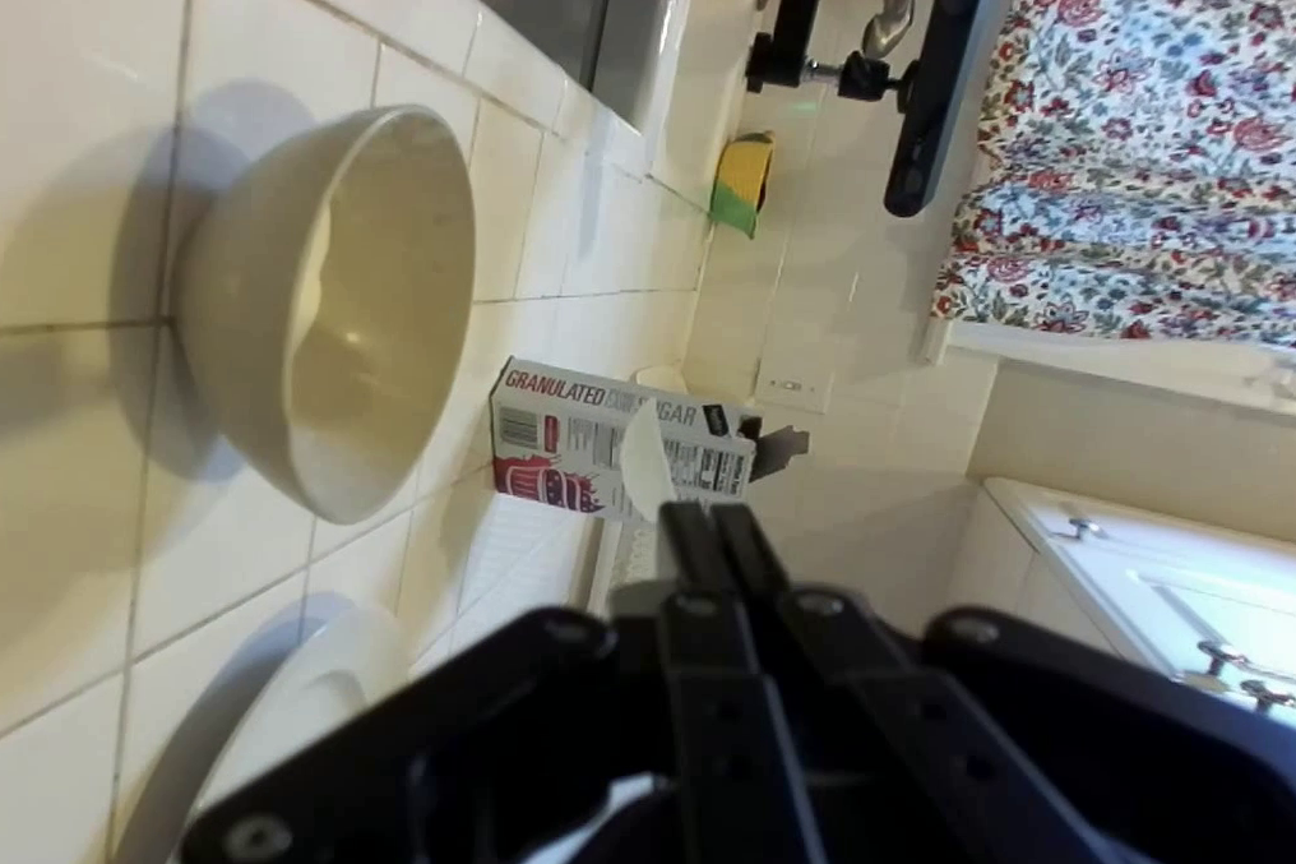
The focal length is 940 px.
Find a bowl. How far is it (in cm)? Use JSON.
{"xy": [253, 294], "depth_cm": 23.2}
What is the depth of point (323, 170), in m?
0.23
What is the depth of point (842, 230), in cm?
138.9
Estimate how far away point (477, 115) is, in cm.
45.3
